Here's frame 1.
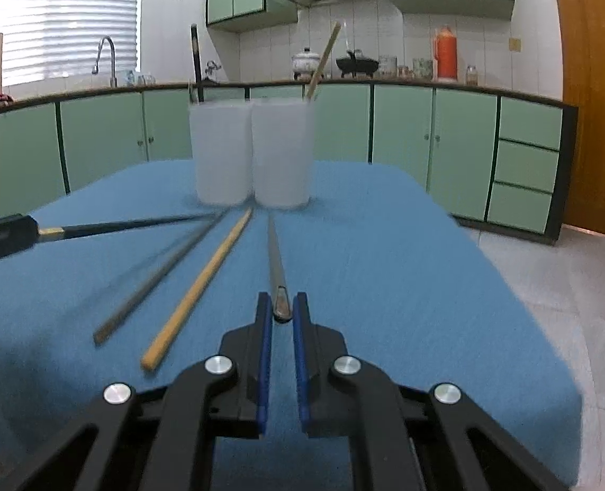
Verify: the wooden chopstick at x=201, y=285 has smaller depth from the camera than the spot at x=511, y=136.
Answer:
Yes
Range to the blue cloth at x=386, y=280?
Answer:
9.2 in
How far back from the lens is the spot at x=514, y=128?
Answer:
52.8 in
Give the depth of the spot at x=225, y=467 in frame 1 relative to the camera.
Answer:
4.0 in
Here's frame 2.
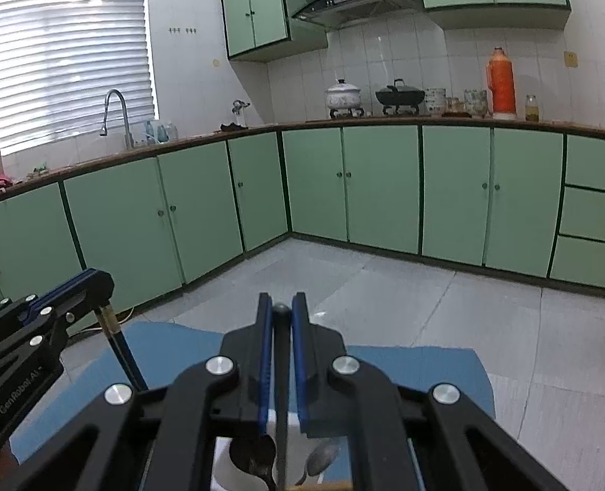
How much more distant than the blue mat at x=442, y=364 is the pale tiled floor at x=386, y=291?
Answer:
44.4 in
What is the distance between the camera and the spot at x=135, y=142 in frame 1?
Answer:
58.5 in
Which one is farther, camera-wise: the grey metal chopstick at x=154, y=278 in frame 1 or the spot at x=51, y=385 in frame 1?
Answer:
The grey metal chopstick at x=154, y=278 in frame 1
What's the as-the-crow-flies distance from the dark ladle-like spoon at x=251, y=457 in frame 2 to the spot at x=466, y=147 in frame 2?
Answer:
59.4 in
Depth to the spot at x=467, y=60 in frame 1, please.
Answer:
67.9 in
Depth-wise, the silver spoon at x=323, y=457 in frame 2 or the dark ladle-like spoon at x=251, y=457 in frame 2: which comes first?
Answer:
The silver spoon
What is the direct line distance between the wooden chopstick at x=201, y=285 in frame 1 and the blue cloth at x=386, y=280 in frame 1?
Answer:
5.2 in
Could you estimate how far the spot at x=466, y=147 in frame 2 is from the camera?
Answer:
52.4 in
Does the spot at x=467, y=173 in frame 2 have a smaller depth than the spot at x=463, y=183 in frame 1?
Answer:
Yes
